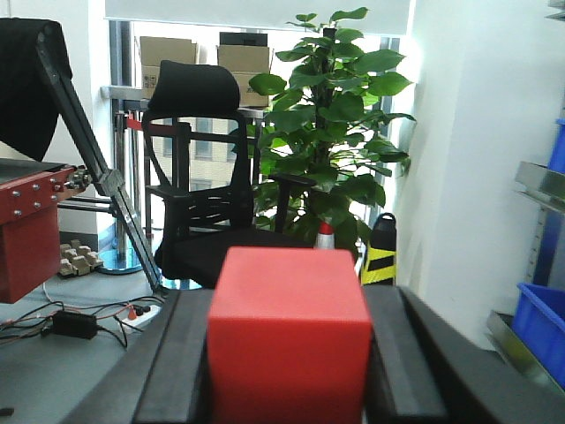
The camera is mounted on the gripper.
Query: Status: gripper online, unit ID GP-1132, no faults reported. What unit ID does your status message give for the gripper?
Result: GP-1132
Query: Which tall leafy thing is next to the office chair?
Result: A green plant
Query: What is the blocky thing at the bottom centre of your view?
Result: A red block
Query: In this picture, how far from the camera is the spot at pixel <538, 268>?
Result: 1.52 m.
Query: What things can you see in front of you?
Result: I can see a red block between dark gripper fingers, a black office chair, a leafy plant, cardboard boxes, cables and blue bins.
